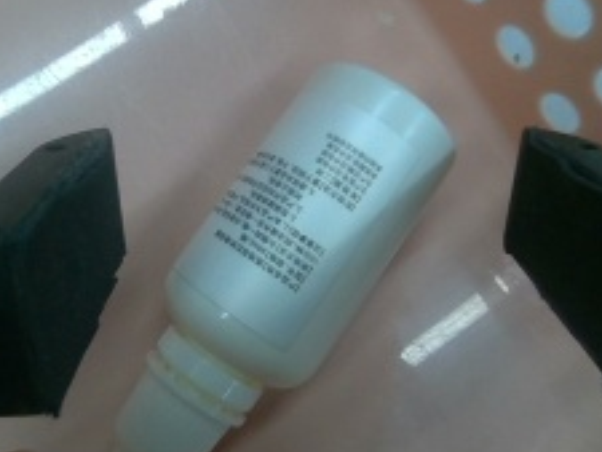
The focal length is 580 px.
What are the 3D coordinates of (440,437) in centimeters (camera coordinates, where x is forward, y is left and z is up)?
(12.9, -3.0, -4.6)

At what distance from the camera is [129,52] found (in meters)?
0.119

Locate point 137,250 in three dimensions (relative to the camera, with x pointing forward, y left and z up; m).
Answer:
(0.119, 0.034, -0.005)

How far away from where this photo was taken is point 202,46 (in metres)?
0.121

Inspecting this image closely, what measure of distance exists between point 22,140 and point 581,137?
0.106 meters

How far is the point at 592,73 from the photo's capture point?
0.099 m

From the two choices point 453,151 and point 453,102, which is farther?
point 453,102

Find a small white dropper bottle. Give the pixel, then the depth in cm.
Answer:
[309,231], 9.2 cm

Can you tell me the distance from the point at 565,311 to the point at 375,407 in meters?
0.051

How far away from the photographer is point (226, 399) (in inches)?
3.78

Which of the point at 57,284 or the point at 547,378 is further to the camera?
the point at 547,378

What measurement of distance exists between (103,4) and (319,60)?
47 millimetres

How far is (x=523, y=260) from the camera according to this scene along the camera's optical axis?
9.9 cm

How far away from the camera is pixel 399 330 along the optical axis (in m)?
0.127

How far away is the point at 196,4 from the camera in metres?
0.121

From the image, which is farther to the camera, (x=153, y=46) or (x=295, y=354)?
(x=153, y=46)

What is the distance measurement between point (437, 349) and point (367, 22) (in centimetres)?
7.3

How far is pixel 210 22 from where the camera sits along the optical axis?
0.398 feet
